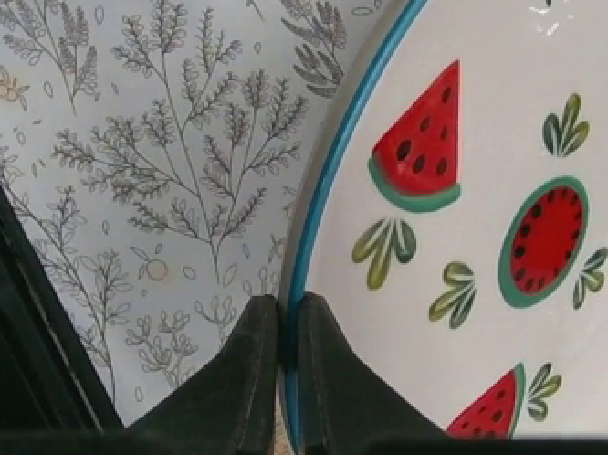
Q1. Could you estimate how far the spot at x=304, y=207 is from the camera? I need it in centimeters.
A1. 13.6 centimeters

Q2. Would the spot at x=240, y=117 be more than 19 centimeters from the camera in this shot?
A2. Yes

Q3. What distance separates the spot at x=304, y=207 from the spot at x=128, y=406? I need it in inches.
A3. 8.5 inches

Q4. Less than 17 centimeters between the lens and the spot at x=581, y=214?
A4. No

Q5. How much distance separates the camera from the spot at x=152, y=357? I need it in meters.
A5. 0.315 meters

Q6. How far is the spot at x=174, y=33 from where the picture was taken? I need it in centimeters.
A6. 28.4 centimeters

